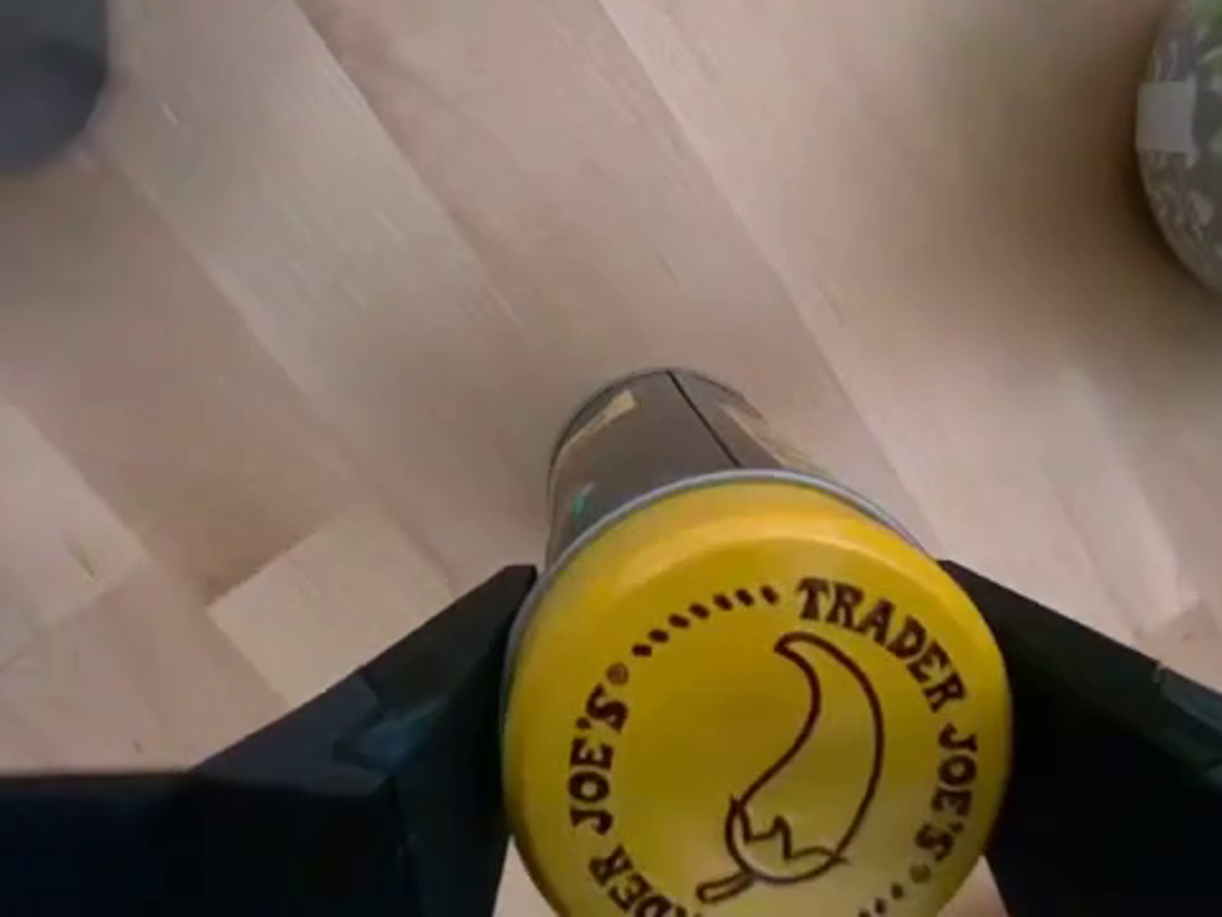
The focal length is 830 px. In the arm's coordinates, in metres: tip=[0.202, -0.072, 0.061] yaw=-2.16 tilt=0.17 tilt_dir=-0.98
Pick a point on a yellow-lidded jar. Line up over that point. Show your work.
Yellow-lidded jar: at (749, 694)
Where the gripper would land: (725, 599)
Error right in the picture ≈ -0.004 m
Error up in the picture ≈ 0.006 m (measured parallel to the ground, though from here the point appears below the landing spot)
Picture right, in the arm's axes = (cos(yaw), sin(yaw)) = (cos(-2.16), sin(-2.16)) = (-0.556, -0.831)
Picture up, in the arm's axes = (-sin(yaw), cos(yaw)) = (0.831, -0.556)
Move = error right × picture right + error up × picture up = -0.004 × (-0.556, -0.831) + 0.006 × (0.831, -0.556) = (0.007, 0.000) m
Goal = tip + move = (0.202, -0.072) + (0.007, 0.000) = (0.209, -0.072) m
Length of the move = √(0.007² + 0.000²) = 0.007 m
Lined up before the move (within 0.02 m)? 0.007 < 0.02, so yes
